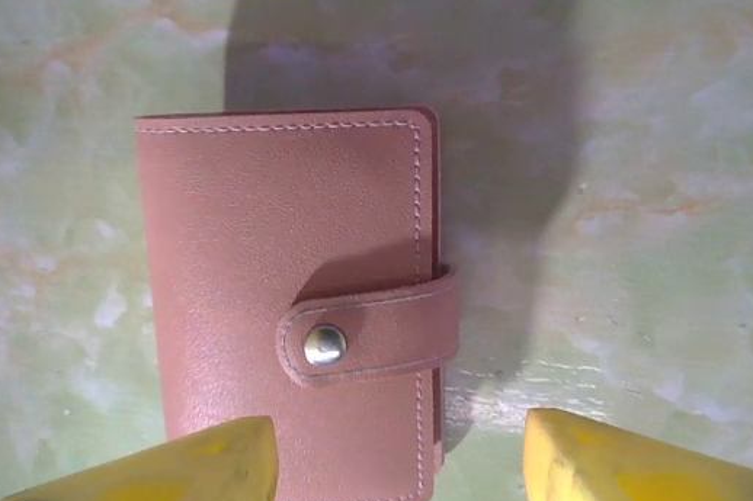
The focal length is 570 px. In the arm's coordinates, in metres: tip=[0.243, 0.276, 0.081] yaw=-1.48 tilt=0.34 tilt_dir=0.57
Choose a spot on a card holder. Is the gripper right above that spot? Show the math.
Card holder: pixel (284, 291)
Going straight down, the gripper lands at: (427, 347)
Error right in the image ≈ -0.033 m
Error up in the image ≈ 0.015 m
Image right, in the arm's axes = (cos(yaw), sin(yaw)) = (cos(-1.48), sin(-1.48)) = (0.091, -0.996)
Image up, in the arm's axes = (-sin(yaw), cos(yaw)) = (0.996, 0.091)
Move = error right × image right + error up × image up = -0.033 × (0.091, -0.996) + 0.015 × (0.996, 0.091) = (0.012, 0.034) m
Target = tip + move = (0.243, 0.276) + (0.012, 0.034) = (0.255, 0.310) m
Length of the move = √(0.012² + 0.034²) = 0.036 m
Lined up (within 0.02 m)? 0.036 ≥ 0.02, so no
